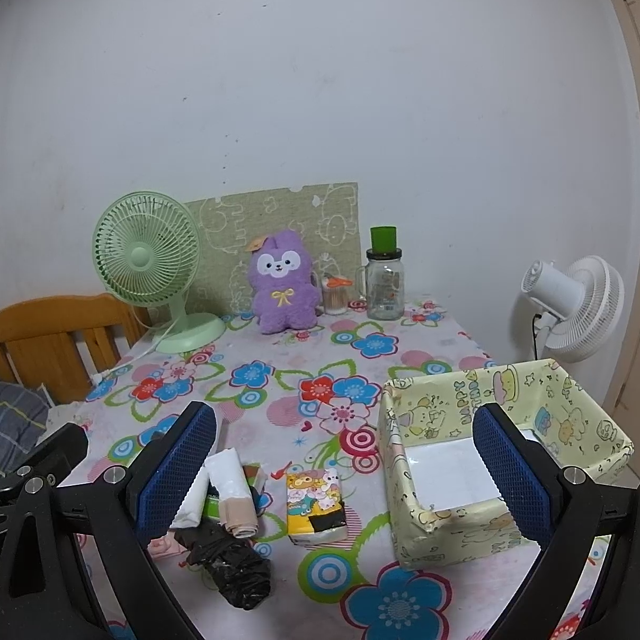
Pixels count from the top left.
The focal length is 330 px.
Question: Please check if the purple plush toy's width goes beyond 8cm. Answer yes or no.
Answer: Yes

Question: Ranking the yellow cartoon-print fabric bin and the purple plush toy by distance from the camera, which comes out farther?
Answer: The purple plush toy

